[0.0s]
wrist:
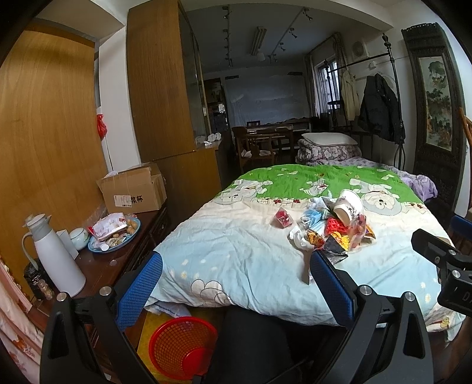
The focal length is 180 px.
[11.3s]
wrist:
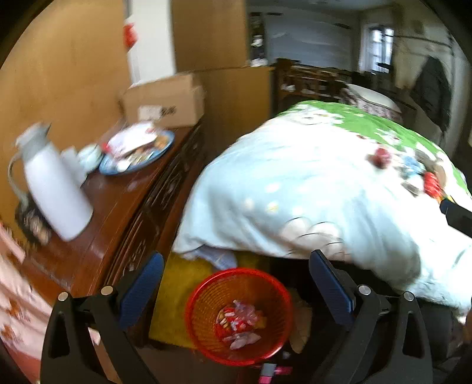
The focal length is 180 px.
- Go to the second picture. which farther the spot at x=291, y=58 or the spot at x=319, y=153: spot at x=291, y=58
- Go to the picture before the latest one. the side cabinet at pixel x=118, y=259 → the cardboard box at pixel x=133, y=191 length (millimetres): 478
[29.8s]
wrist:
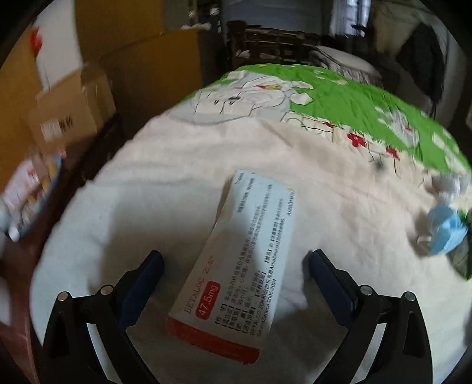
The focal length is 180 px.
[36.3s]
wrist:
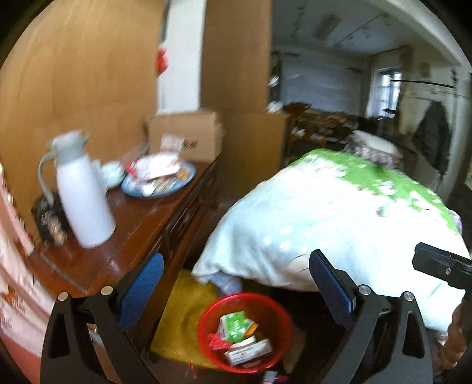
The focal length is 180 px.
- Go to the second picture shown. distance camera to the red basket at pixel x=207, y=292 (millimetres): 357
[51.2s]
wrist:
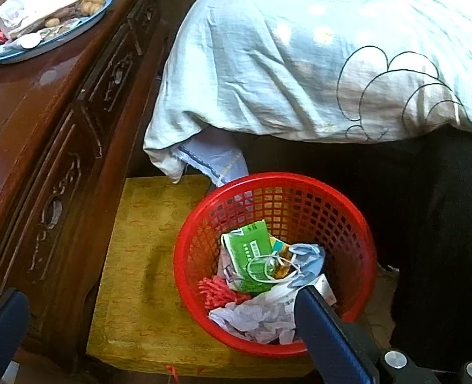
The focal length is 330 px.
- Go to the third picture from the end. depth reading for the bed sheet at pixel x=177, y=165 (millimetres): 155
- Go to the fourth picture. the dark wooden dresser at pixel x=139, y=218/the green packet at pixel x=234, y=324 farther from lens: dark wooden dresser
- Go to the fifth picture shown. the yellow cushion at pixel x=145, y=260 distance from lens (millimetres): 520
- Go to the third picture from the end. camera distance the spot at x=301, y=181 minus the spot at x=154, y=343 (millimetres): 68
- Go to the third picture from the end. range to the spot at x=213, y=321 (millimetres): 69
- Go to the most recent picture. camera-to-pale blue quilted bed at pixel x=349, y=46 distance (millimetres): 263
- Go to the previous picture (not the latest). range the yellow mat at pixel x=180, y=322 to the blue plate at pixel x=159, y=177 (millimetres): 556
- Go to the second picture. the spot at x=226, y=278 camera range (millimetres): 370
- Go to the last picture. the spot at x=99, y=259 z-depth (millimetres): 512
